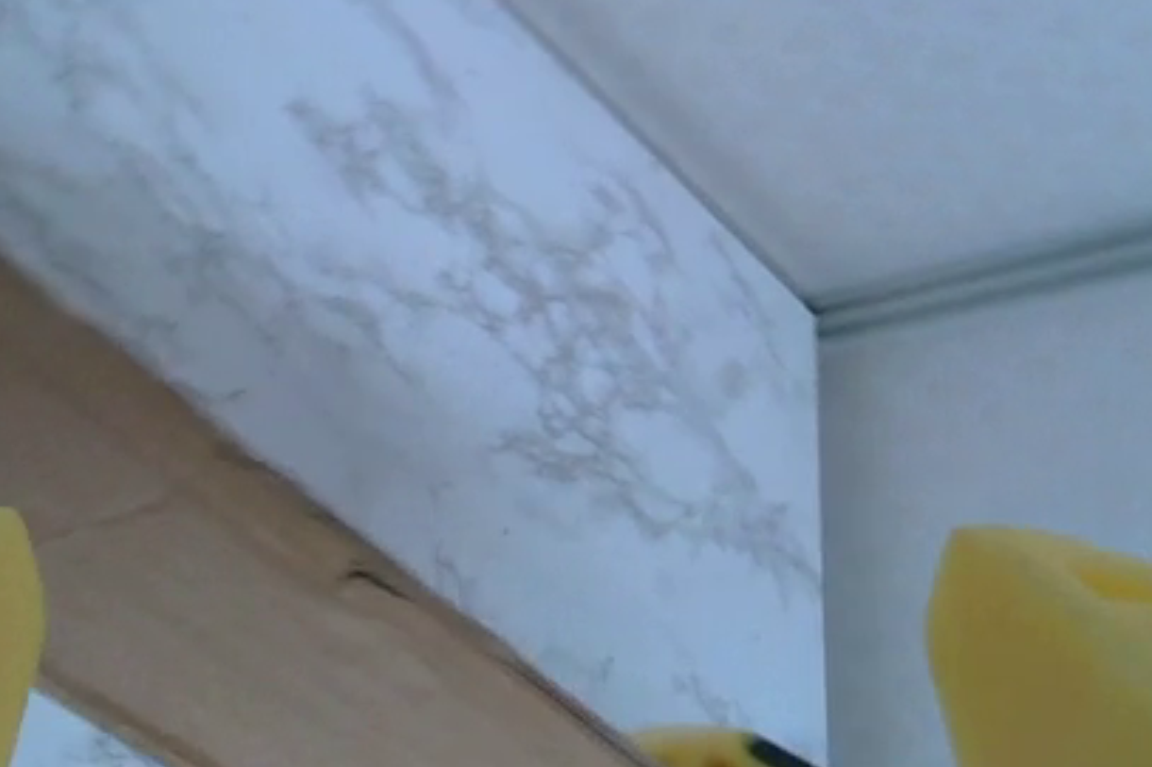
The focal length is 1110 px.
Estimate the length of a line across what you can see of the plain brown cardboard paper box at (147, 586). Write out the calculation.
Real span ~ 5.4 cm
Edge pixels: (62, 698), (248, 456)
Span in pixels = sqrt((248 - 62)**2 + (698 - 456)**2) = 305 px
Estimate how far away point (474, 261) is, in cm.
58.7
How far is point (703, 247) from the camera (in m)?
0.805
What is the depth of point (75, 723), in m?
0.357
